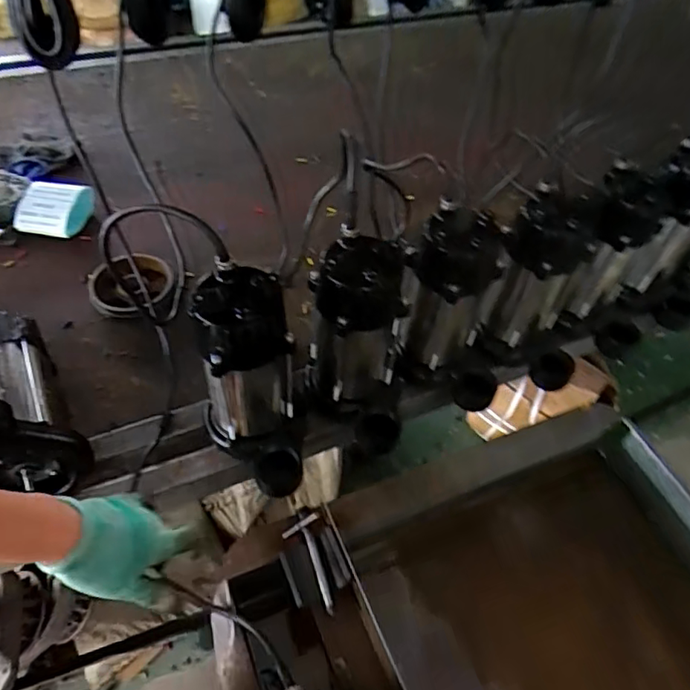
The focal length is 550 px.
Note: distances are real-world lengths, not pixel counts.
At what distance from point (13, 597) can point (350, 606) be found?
850mm

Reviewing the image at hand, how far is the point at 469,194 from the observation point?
863 mm

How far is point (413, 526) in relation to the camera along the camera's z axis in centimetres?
70.7

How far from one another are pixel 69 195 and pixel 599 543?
948 millimetres

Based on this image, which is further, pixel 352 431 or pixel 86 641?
pixel 86 641

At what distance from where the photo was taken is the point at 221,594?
1.861 ft

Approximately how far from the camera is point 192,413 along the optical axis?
0.705 meters

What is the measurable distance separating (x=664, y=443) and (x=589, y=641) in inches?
48.77

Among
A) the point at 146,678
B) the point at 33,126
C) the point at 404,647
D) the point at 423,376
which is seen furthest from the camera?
the point at 146,678

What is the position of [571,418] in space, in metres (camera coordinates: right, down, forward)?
(0.299, 0.098, 0.726)

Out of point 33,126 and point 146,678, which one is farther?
point 146,678

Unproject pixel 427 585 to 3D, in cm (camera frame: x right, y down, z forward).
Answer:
(10.3, 30.1, 68.9)

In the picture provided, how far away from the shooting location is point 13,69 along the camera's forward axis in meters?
1.119

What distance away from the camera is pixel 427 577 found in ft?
2.270

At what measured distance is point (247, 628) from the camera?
0.546 metres

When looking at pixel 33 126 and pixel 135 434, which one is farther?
pixel 33 126

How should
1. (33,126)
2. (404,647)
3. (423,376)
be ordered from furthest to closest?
(33,126)
(423,376)
(404,647)

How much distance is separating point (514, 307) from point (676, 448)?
4.251 feet

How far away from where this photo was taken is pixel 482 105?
0.996 metres

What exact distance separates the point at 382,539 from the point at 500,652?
0.192 meters

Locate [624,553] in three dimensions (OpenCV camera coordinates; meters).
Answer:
(0.358, 0.267, 0.705)

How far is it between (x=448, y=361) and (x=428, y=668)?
0.372m

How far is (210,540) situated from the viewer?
1283mm
